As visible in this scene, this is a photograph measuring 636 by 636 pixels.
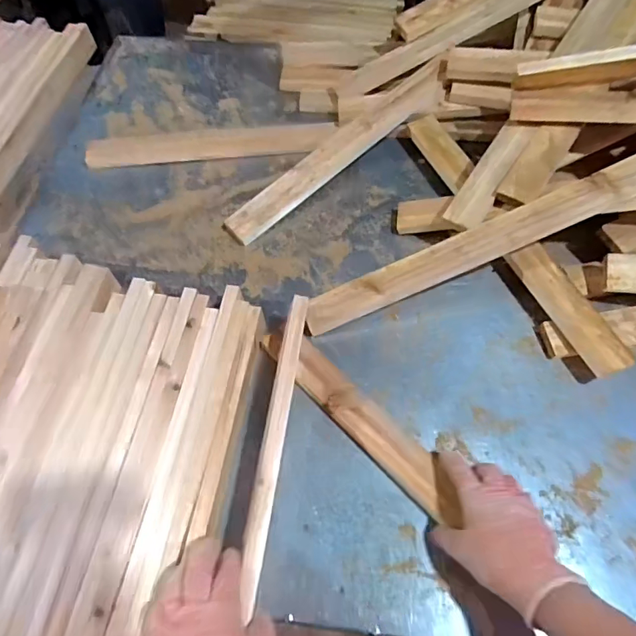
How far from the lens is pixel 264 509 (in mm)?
492

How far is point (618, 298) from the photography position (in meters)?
0.687

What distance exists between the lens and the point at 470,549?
48.7cm

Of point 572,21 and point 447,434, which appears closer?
point 447,434

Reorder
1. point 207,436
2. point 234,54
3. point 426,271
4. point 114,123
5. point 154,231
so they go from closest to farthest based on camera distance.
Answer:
point 207,436, point 426,271, point 154,231, point 114,123, point 234,54

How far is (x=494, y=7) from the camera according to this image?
2.825 ft

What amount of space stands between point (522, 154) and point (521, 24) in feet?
1.192

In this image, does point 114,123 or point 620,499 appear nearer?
point 620,499

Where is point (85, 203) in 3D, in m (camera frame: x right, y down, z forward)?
(-0.390, -0.191, 0.800)

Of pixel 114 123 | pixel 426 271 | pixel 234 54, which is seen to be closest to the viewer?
pixel 426 271

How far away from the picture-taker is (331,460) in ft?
1.942

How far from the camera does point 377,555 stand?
55.0 centimetres

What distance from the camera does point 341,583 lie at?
53.8 cm

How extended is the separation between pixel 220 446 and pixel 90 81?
82.3cm

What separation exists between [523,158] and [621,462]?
43.8 cm

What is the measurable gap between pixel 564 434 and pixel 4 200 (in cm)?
96.0

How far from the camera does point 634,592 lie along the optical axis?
532 mm

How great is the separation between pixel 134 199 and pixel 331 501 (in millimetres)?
580

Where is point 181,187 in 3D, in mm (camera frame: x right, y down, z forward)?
(-235, -224, 821)

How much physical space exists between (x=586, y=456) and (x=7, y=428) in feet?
2.376

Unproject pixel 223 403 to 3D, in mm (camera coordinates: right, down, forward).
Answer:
(-116, 105, 585)

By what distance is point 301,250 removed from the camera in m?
0.749
